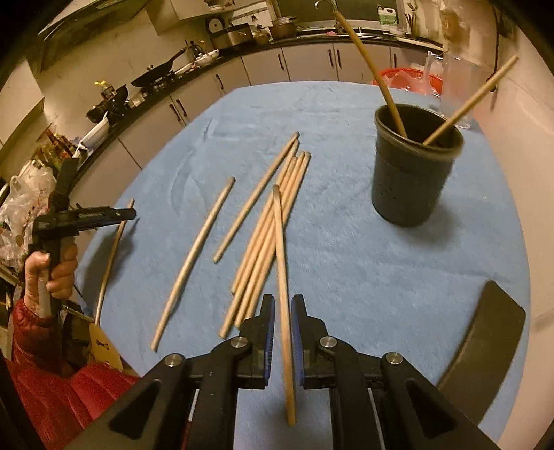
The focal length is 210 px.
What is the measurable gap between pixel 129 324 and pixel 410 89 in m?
0.891

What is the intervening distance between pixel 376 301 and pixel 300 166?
0.650ft

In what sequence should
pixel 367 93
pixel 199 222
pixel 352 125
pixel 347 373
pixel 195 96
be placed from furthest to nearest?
pixel 195 96, pixel 367 93, pixel 352 125, pixel 199 222, pixel 347 373

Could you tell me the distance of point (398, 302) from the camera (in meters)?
0.159

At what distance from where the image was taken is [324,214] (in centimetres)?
23.4

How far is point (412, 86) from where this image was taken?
49.8cm

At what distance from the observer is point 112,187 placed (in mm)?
831

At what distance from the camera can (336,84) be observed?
46.9 centimetres

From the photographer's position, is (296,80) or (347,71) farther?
(296,80)

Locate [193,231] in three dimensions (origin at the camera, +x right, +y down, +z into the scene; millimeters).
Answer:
(-108, 7, 264)

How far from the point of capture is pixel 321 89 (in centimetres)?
46.1

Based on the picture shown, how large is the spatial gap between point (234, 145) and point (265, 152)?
7.6cm

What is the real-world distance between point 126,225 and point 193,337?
0.862 ft

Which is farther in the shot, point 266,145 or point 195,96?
point 195,96

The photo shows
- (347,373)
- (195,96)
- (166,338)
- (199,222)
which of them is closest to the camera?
(347,373)

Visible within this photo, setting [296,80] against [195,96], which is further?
[296,80]

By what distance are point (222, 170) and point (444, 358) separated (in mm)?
375

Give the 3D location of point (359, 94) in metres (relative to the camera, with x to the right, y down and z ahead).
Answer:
(0.188, -0.310, 0.409)

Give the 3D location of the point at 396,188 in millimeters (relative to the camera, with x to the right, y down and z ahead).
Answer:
(107, -35, 171)

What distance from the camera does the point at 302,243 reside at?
21.8 centimetres

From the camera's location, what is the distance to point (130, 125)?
817mm

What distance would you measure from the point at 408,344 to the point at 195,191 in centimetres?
33.4

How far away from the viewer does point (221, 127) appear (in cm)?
43.3
